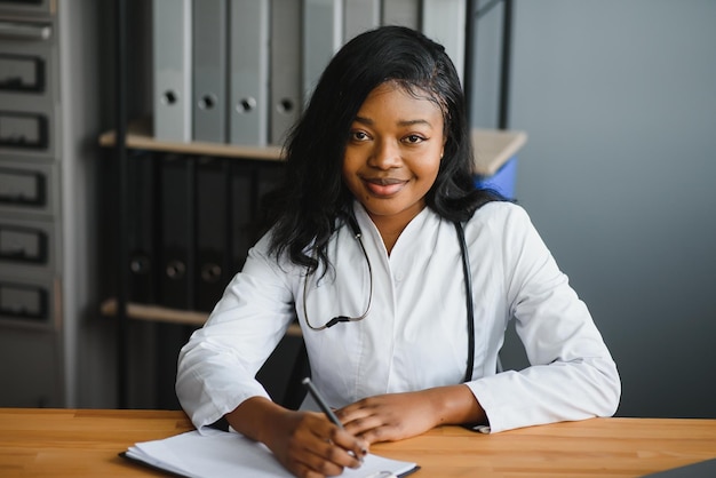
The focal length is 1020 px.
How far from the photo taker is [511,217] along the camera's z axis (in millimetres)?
1573

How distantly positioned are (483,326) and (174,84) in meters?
1.12

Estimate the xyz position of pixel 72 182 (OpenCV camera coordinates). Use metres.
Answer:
(-0.69, -0.14, 2.46)

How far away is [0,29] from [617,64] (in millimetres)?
1474

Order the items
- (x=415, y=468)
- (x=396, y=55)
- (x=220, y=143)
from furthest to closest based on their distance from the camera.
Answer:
(x=220, y=143)
(x=396, y=55)
(x=415, y=468)

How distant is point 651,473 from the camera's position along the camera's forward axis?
116cm

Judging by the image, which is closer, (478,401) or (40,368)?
(478,401)

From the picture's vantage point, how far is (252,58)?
2.30 meters

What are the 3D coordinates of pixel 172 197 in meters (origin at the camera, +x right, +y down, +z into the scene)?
(-0.44, -0.10, 2.44)

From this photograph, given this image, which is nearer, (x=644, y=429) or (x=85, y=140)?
(x=644, y=429)

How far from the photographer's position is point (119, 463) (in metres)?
1.19

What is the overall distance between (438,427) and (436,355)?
0.23 m

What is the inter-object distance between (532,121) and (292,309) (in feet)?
4.04

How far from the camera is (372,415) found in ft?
4.13

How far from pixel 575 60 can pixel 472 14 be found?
1.69 ft

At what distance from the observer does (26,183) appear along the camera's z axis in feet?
7.95

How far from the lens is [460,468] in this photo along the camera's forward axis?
1.18 m

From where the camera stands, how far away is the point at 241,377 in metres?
1.38

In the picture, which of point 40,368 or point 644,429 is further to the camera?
point 40,368

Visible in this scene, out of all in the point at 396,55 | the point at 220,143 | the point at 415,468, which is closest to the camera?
the point at 415,468

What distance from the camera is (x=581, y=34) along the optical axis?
2.55 metres

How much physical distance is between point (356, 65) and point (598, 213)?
1369 mm

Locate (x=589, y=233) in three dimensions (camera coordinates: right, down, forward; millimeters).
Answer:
(608, -14, 2682)
